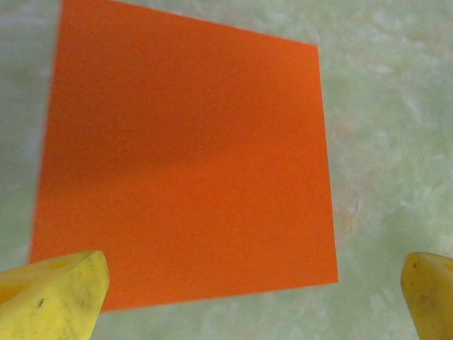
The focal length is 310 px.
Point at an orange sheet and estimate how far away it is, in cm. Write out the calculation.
Location: (185, 168)
Edge pixels: (44, 145), (328, 180)
Apparent size = √((328 - 44)² + (180 - 145)²) = 286 px
Physical size ≈ 19.5 cm
Distance from the camera = focal length · physical size / apparent size = 310 · 19.5 / 286 = 21.1 cm
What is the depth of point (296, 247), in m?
0.221
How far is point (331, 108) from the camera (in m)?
0.262
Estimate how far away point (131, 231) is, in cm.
18.2
